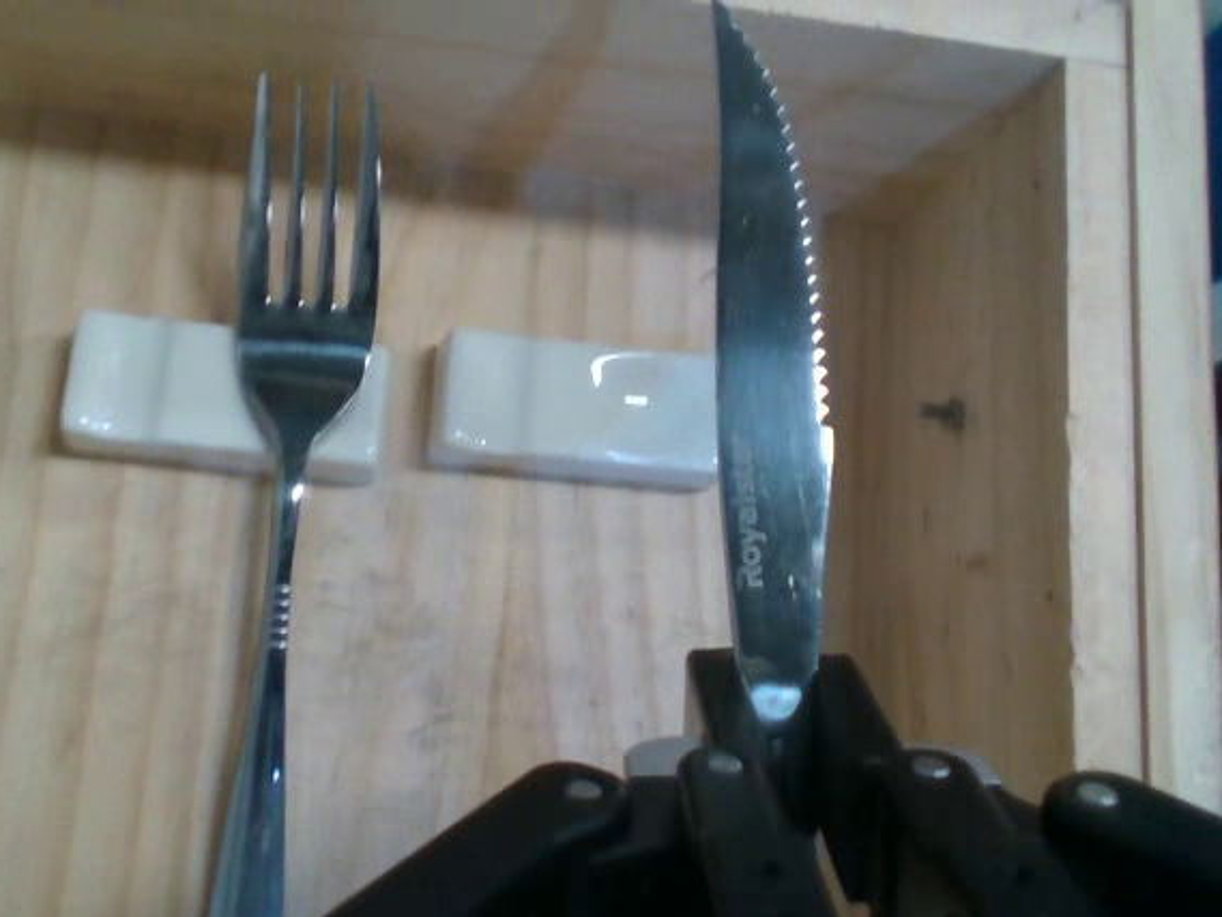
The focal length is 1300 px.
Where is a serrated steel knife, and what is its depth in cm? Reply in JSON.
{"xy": [767, 411], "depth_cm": 17.9}
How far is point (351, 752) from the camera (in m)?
0.319
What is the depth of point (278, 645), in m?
0.306
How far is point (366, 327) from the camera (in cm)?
31.7
